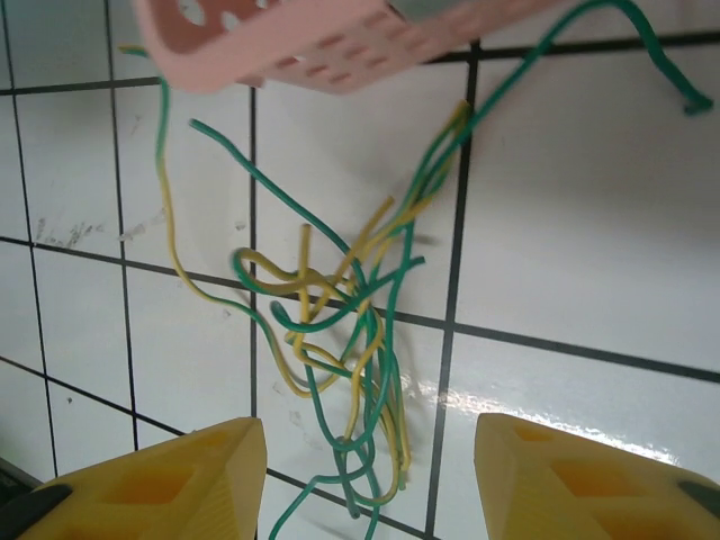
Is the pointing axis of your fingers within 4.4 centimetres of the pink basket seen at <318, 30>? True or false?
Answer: false
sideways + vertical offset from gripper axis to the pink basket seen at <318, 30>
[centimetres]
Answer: 1.1 to the left, then 7.7 up
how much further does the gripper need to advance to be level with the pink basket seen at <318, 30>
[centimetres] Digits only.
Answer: 3.6
